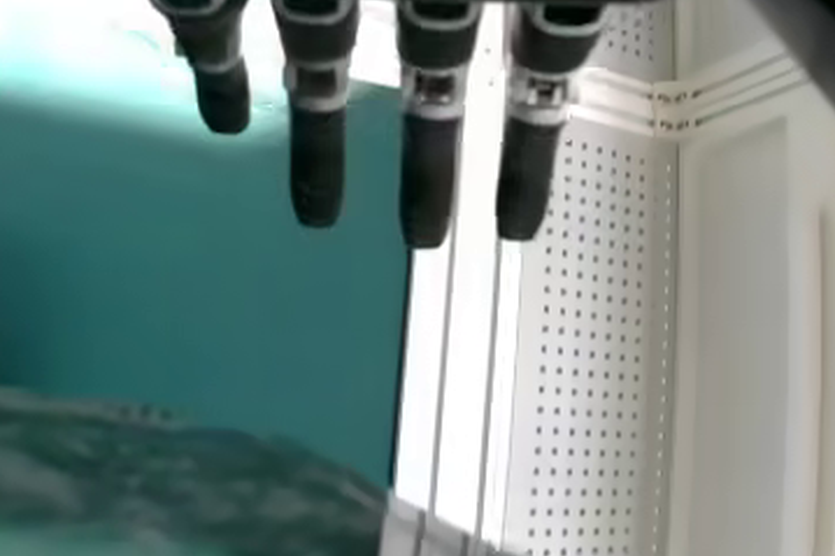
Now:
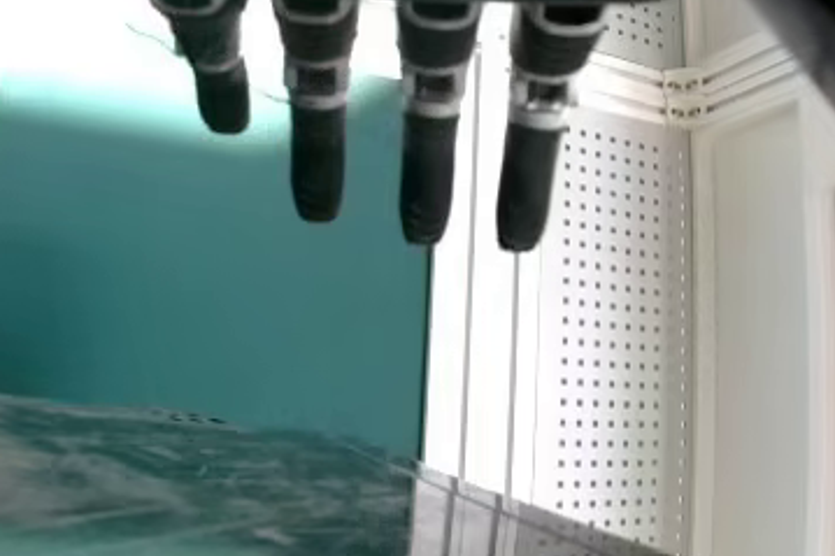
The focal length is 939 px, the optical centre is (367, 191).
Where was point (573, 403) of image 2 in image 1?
[550, 411]
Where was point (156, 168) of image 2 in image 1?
[136, 163]
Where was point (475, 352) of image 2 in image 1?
[452, 358]
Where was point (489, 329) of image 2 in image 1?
[467, 335]
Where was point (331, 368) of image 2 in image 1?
[305, 369]
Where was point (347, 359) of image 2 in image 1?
[322, 360]
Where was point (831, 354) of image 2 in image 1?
[810, 372]
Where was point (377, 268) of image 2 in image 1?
[356, 270]
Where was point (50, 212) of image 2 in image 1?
[27, 204]
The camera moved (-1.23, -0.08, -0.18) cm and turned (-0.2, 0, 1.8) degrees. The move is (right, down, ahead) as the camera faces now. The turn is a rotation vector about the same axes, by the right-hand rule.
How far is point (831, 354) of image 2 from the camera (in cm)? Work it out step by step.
In image 1: (810, 372)
Lens distortion: too large to triangulate
Depth by eye ≈ 52.6 cm
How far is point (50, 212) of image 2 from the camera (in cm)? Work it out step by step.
In image 1: (27, 204)
Lens distortion: too large to triangulate
Depth by eye ≈ 47.5 cm
